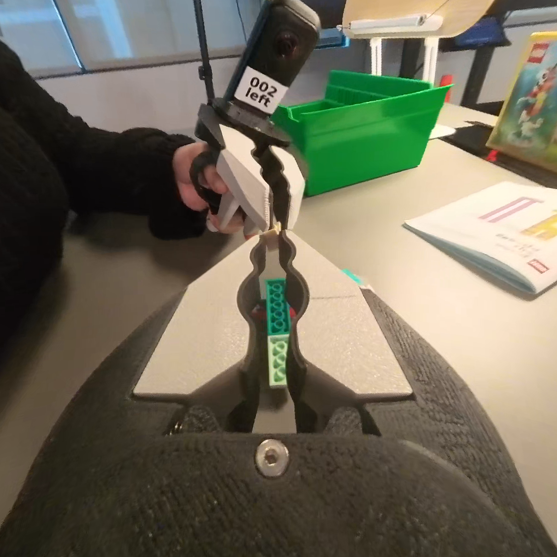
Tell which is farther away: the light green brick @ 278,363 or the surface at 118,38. The surface at 118,38 is further.
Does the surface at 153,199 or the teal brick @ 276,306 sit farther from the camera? The surface at 153,199 is more distant.
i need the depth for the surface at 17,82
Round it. Close to 28 centimetres.
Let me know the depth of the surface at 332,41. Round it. Roughly 238 centimetres.
